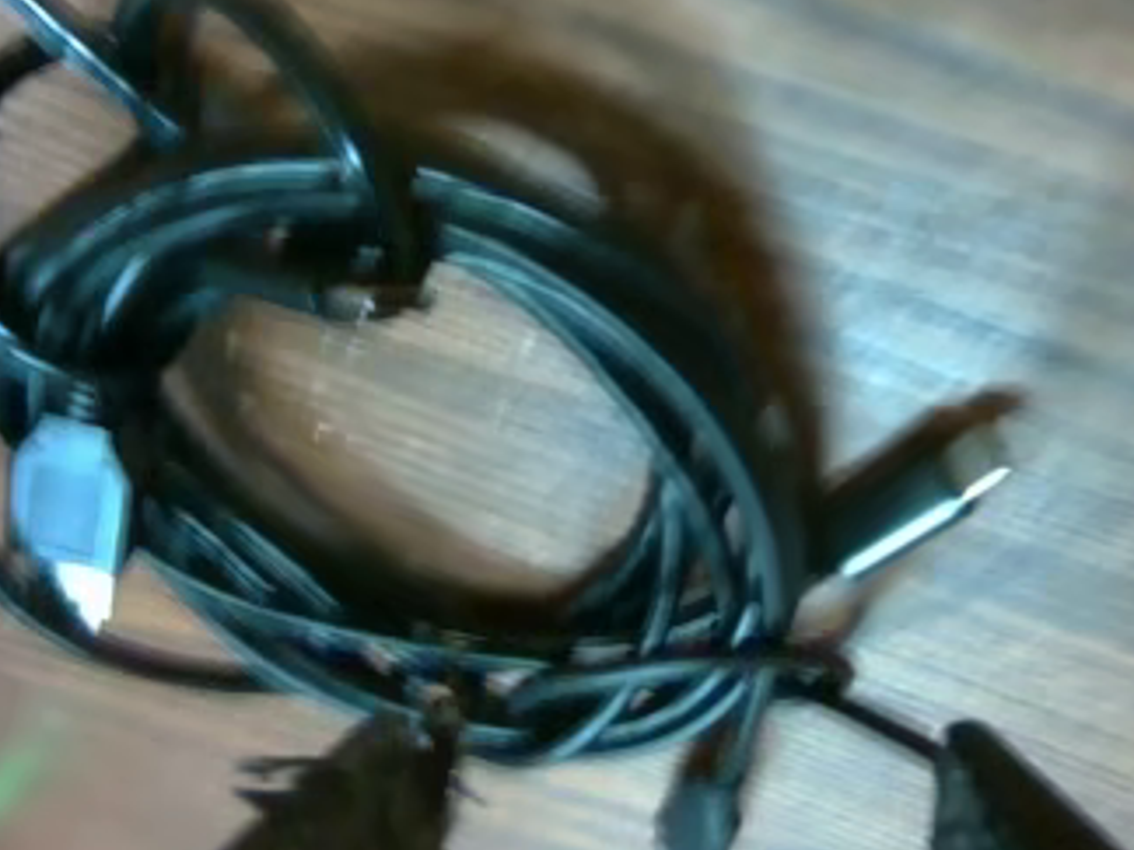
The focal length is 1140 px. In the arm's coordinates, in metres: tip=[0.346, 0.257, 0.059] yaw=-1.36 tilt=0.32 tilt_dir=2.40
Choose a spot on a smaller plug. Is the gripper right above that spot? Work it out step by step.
Smaller plug: at (68, 484)
Going straight down, the gripper lands at: (837, 344)
Error right in the picture: about -0.102 m
Error up in the picture: about -0.022 m
Picture right, in the arm's axes = (cos(yaw), sin(yaw)) = (cos(-1.36), sin(-1.36)) = (0.209, -0.978)
Picture up, in the arm's axes = (-sin(yaw), cos(yaw)) = (0.978, 0.209)
Move = error right * picture right + error up * picture up = -0.102 * (0.209, -0.978) + (-0.022) * (0.978, 0.209) = (-0.043, 0.095) m
New position = tip + move = (0.346, 0.257) + (-0.043, 0.095) = (0.303, 0.352) m
Length of the move = sqrt((-0.043)^2 + 0.095^2) = 0.104 m
Lined up (within 0.02 m)? 0.104 >= 0.02, so no
